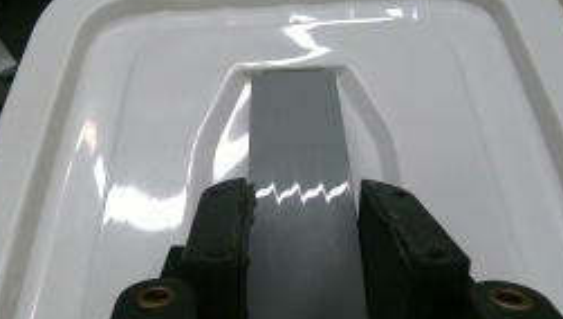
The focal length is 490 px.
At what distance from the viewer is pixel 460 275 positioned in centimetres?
7.3

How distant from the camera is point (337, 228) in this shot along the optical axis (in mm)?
101

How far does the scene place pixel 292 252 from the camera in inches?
3.84

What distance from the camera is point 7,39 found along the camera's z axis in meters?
1.71

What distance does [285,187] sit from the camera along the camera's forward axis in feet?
0.36

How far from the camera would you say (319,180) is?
0.11 m

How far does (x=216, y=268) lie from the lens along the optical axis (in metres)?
0.07

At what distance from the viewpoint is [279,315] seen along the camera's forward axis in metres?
0.09

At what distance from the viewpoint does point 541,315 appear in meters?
0.07
